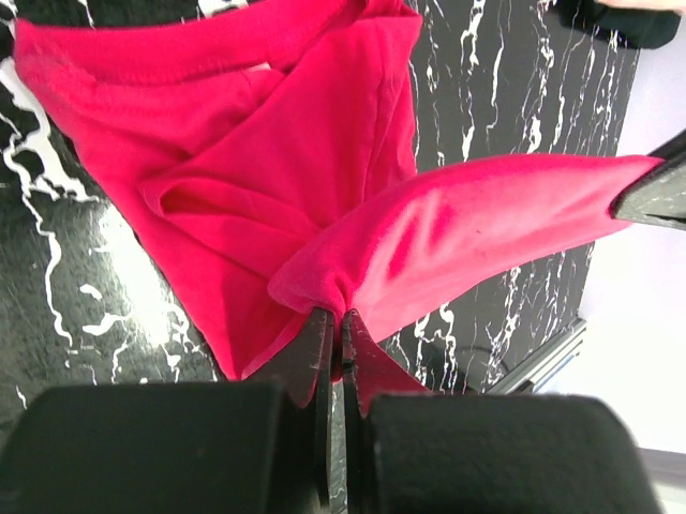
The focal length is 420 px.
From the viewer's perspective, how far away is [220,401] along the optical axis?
3.3 centimetres

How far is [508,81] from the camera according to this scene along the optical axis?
1.284 feet

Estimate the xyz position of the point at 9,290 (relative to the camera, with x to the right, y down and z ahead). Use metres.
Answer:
(-0.156, 0.014, 0.192)

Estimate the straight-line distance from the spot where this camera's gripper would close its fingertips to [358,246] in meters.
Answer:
0.03

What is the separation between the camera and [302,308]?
0.492 ft

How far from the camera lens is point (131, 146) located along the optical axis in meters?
0.20

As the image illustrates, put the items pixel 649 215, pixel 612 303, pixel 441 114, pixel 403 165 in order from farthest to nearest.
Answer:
pixel 612 303
pixel 441 114
pixel 403 165
pixel 649 215

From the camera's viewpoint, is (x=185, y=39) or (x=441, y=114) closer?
(x=185, y=39)

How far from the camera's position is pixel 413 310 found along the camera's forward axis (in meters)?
0.21

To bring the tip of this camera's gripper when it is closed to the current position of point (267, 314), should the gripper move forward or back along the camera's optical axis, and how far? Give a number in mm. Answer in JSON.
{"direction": "forward", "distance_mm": 100}

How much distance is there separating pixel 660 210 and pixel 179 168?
224mm

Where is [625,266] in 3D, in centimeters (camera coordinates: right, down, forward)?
(47.2, 0.9, 69.5)

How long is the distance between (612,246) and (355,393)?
773 mm

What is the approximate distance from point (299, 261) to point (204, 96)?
11.0 centimetres

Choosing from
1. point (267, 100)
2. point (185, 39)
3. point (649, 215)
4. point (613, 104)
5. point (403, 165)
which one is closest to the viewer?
point (649, 215)

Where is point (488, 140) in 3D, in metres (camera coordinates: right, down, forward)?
(0.138, -0.116, 0.401)

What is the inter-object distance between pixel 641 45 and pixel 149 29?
607mm

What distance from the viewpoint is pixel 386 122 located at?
0.27 meters

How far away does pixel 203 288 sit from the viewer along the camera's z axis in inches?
9.52

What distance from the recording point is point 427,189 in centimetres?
16.2

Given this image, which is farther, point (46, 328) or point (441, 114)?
point (441, 114)

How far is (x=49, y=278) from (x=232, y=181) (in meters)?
0.10

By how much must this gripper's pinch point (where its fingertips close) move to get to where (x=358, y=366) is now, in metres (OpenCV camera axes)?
(0.005, 0.003, -0.061)

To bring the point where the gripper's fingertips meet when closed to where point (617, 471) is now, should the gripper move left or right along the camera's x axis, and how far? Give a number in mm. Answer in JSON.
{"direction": "right", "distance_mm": 22}

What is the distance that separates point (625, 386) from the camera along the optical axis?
0.77m

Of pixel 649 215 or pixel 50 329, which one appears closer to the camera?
pixel 649 215

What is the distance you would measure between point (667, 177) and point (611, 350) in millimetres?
735
